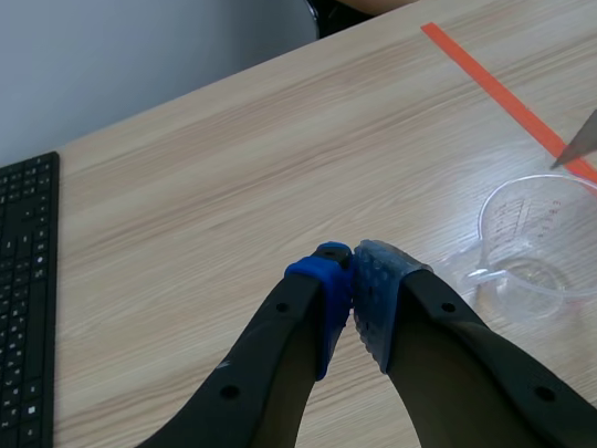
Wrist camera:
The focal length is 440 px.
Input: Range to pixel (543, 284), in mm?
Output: 336 mm
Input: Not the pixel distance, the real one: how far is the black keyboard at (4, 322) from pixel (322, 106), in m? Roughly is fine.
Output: 0.41 m
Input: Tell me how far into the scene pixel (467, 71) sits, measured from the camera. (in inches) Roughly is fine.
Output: 20 in
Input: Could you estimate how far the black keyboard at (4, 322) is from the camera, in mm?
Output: 434 mm
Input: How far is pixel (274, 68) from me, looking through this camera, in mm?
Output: 608 mm
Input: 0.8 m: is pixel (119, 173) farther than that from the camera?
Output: nope
